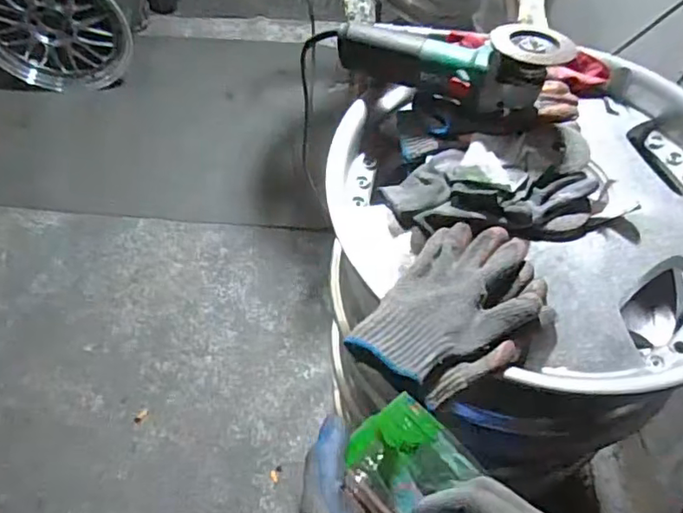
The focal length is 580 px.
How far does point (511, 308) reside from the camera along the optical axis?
550 mm

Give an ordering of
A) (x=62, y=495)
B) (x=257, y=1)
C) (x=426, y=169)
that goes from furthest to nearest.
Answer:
(x=257, y=1), (x=62, y=495), (x=426, y=169)

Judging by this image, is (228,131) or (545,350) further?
(228,131)

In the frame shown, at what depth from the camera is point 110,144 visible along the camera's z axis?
1.752 m

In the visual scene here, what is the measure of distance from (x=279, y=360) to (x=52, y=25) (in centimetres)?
117.6

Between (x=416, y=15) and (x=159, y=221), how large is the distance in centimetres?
90.5

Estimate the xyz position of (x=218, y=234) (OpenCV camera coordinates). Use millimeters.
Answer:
(-343, -62, 1625)

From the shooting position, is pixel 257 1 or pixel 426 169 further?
pixel 257 1

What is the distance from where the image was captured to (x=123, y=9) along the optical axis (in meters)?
1.748

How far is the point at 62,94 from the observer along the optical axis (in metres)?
1.769

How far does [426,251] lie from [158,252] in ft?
3.718

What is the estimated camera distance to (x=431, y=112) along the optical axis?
2.425 feet

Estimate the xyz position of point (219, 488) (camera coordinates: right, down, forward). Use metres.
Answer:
(-0.266, 0.506, 1.267)

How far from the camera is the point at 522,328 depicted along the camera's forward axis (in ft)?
1.827

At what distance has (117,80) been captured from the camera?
1.763 metres

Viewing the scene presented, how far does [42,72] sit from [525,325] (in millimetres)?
1715

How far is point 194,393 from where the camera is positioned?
137.1cm

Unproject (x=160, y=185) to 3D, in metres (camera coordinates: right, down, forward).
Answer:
(-0.535, -0.209, 1.719)

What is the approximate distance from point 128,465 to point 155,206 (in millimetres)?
737

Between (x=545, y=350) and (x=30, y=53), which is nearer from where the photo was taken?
(x=545, y=350)

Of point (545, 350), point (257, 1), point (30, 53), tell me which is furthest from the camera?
point (257, 1)

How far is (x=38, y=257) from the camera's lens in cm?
155.7

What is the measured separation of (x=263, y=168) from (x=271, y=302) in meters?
0.443
